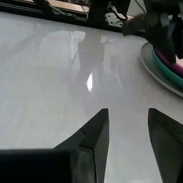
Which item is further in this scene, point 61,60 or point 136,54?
point 136,54

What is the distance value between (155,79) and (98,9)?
0.28m

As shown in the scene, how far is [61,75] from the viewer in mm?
331

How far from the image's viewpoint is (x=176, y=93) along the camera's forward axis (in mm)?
342

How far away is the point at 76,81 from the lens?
0.33 m

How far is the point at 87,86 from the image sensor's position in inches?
12.61

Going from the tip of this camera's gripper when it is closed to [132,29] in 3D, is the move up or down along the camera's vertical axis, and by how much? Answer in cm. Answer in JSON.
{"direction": "up", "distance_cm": 12.0}

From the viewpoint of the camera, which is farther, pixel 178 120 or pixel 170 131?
pixel 178 120

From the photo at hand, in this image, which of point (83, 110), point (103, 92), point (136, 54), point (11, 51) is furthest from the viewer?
point (136, 54)

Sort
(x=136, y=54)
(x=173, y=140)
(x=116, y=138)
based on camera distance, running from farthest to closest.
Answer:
1. (x=136, y=54)
2. (x=116, y=138)
3. (x=173, y=140)

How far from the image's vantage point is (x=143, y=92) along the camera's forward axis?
0.33 meters

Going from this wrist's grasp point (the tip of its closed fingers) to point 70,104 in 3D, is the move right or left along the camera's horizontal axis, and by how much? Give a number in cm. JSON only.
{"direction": "left", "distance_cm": 5.7}

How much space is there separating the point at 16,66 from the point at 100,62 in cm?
17.2

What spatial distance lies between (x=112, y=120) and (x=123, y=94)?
6.7 cm

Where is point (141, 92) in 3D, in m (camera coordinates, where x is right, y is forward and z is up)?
(0.102, 0.329, -0.003)

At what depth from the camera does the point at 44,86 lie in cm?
30.5

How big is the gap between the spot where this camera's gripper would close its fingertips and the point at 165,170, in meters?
0.04

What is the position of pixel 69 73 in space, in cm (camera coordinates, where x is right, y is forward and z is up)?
(-4.2, 34.0, 3.6)

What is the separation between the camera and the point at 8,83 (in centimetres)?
29.8

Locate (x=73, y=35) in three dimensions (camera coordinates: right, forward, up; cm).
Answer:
(-4.6, 45.1, 14.9)

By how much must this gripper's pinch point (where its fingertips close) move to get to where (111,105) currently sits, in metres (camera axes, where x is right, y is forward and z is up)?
(0.013, 0.188, -0.006)

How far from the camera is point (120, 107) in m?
0.29

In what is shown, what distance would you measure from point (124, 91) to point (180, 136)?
0.26 m

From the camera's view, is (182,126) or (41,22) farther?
(41,22)

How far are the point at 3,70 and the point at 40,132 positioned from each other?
0.15 m

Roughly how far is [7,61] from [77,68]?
0.435 ft

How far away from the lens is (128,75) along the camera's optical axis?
14.30 inches
